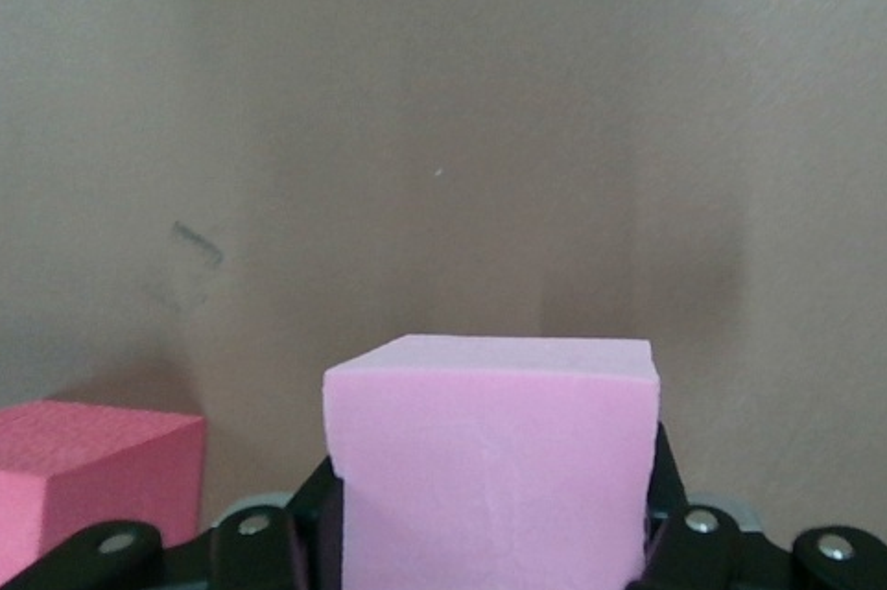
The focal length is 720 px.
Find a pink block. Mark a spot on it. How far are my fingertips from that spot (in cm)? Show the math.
Where the fingertips would meet: pixel (505, 482), depth ≈ 16.4 cm
Pink block: pixel (493, 458), depth ≈ 12.5 cm
Ahead = object depth − fingertip depth = 12.5 − 16.4 = -3.9 cm
Right of the fingertips ≈ 0.0 cm
Down from the fingertips ≈ -1.9 cm
Straight-line distance = √(ahead² + right² + down²) = √((-3.9)² + 0.0² + (-1.9)²) = 4.3 cm
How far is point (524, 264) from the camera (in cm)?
20.8
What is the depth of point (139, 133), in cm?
22.6
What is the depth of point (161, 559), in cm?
10.8
